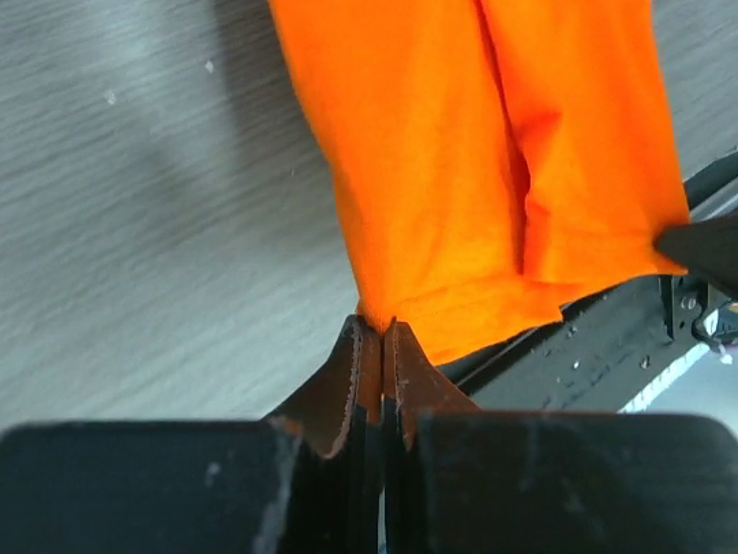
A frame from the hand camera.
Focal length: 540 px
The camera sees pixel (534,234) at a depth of 0.234 metres.
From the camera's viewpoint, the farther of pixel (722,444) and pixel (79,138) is pixel (79,138).
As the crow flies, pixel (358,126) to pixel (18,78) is 0.106 metres.
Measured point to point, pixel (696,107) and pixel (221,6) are 0.307 metres apart.
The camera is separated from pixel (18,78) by 0.164 metres.
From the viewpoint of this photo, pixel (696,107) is 0.337 metres away.
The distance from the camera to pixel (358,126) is 0.188 metres.
